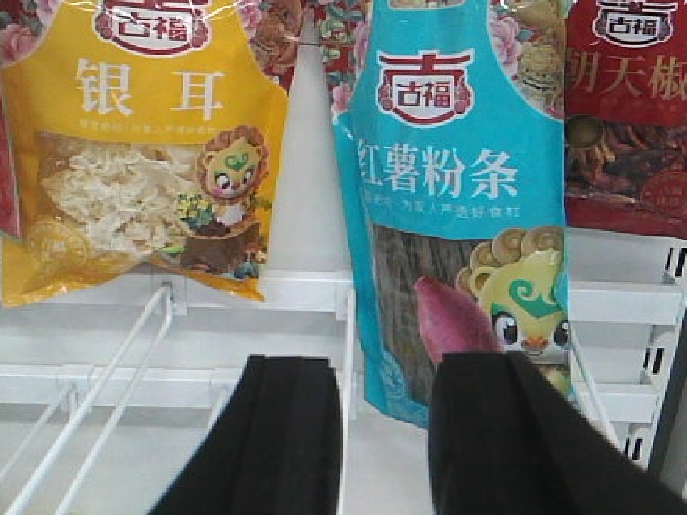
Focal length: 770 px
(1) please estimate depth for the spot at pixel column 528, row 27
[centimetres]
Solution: 42 cm.
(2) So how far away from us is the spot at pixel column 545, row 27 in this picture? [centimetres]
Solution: 42 cm.
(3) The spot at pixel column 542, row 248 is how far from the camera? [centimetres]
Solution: 47 cm.
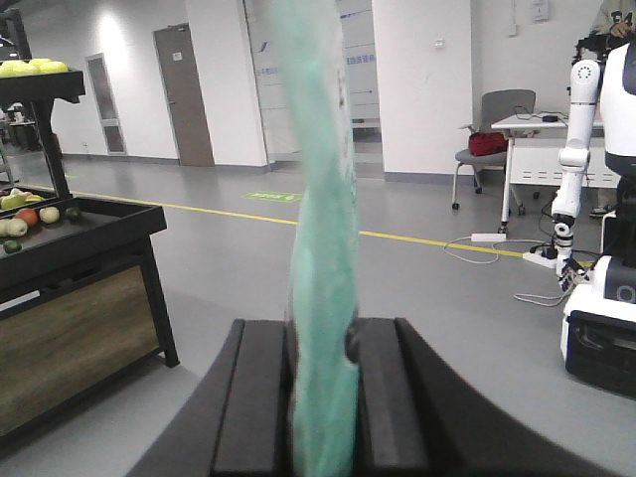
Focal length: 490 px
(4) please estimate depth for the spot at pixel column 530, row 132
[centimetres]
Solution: 318 cm.
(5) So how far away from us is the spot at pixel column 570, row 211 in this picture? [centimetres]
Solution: 180 cm.
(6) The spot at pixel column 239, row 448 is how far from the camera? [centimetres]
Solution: 7 cm.
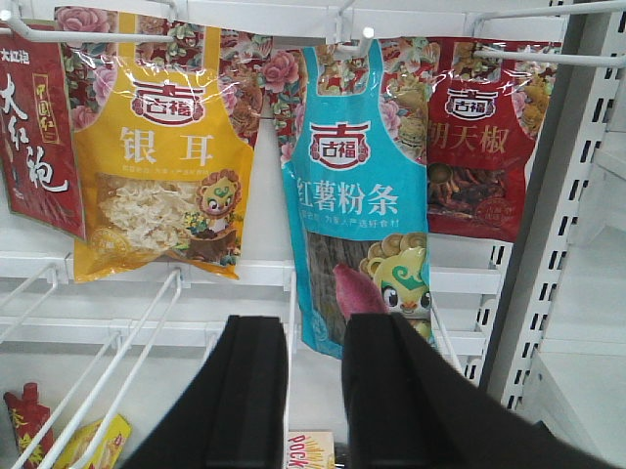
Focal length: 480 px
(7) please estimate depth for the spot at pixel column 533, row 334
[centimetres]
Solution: 69 cm.
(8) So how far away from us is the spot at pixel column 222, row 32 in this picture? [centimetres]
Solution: 48 cm.
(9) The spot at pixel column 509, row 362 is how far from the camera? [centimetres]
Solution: 72 cm.
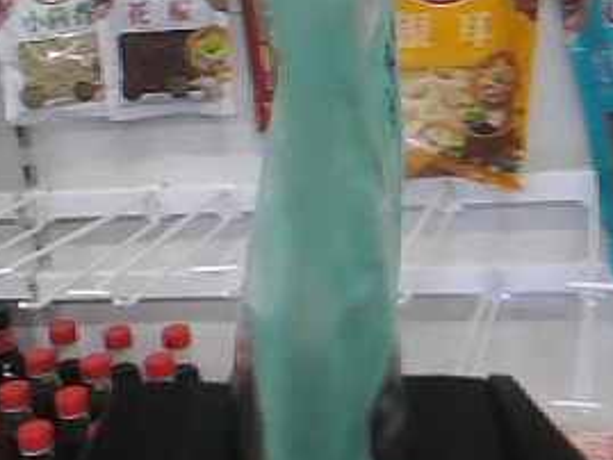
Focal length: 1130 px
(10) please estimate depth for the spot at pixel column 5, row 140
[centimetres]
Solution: 124 cm.
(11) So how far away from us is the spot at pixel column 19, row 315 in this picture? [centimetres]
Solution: 131 cm.
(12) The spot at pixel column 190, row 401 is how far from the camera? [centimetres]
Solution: 11 cm.
